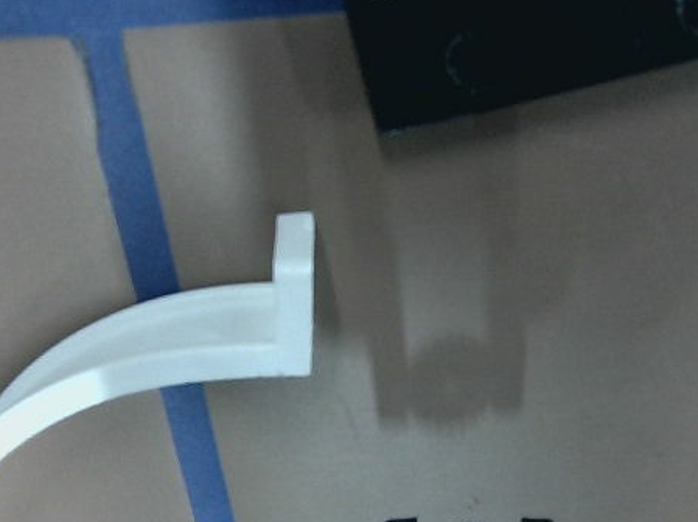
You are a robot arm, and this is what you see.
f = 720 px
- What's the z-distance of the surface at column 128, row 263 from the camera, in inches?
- approximately 6.3 inches
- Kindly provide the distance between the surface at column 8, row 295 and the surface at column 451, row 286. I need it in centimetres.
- approximately 9.6 centimetres
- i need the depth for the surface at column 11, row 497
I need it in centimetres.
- approximately 18.3 centimetres
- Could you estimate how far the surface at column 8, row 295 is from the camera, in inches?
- approximately 6.4 inches
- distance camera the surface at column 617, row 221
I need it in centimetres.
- approximately 15.8 centimetres
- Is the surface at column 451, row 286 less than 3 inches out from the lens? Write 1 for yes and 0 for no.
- 0
